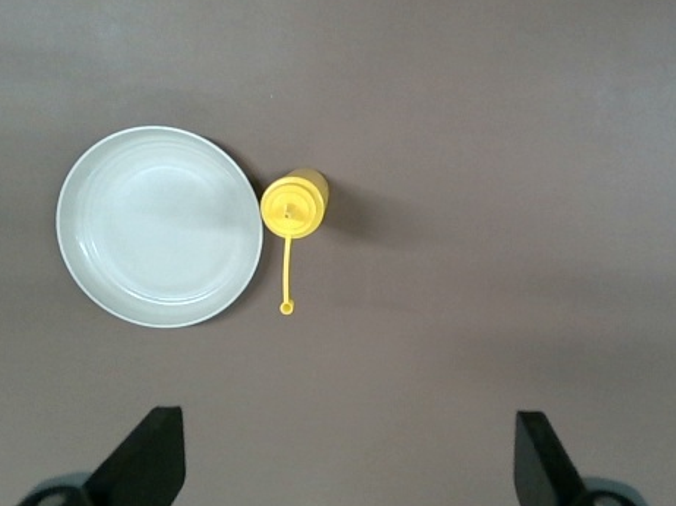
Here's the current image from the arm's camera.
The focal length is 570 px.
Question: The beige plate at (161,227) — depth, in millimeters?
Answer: 582mm

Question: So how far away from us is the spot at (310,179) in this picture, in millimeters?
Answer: 479mm

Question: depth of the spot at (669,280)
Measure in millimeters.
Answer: 558mm

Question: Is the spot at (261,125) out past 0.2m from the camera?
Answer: yes

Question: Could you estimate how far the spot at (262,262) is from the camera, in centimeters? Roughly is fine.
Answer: 59cm

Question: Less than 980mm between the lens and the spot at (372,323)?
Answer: yes

